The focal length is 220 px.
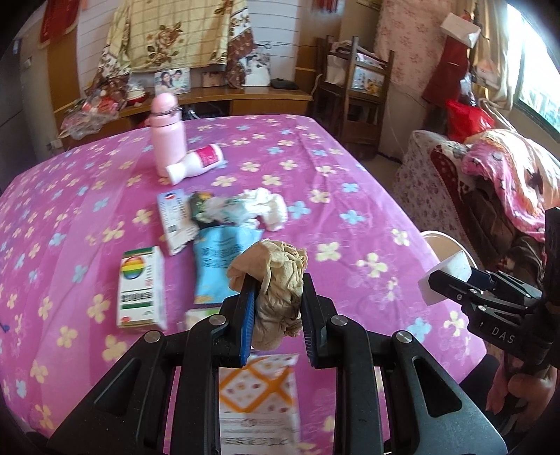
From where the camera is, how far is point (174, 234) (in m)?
0.267

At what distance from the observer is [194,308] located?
8.62 inches

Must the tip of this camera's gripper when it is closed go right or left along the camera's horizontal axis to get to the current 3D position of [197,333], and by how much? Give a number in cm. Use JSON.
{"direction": "left", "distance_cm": 2.8}

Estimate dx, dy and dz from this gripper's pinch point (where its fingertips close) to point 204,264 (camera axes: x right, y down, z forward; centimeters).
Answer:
(-8.5, 0.7, 10.9)

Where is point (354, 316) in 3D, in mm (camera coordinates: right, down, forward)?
(92, 104, 230)

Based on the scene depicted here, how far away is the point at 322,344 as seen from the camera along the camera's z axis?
6.7cm

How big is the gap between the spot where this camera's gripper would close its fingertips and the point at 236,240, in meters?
0.134

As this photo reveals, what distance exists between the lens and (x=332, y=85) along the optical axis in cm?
126.1

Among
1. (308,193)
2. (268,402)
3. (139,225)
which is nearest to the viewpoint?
(268,402)

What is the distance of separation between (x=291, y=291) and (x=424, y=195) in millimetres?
991

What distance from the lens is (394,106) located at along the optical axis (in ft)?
4.271

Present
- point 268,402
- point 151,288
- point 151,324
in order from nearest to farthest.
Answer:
point 268,402 → point 151,324 → point 151,288

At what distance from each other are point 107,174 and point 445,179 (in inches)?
43.62

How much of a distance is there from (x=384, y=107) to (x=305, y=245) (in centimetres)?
153.1

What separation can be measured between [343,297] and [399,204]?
38.65 inches

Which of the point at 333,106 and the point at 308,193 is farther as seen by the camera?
the point at 333,106

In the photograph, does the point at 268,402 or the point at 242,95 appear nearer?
the point at 268,402

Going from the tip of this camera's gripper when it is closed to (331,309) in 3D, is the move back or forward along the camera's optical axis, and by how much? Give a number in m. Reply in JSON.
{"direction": "back", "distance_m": 0.047}

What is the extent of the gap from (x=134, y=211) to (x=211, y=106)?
4.089 feet

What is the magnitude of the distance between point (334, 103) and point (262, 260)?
1530 millimetres

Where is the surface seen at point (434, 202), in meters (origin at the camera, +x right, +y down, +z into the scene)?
(0.686, -0.114, 0.751)

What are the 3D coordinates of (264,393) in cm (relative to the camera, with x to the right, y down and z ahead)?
(-1.1, 13.8, 14.2)

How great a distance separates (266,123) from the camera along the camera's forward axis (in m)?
0.636

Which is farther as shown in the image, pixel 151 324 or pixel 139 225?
pixel 139 225

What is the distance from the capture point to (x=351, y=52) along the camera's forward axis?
0.967m

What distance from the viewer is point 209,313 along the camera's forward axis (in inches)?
7.91

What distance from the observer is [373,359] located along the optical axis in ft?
0.202
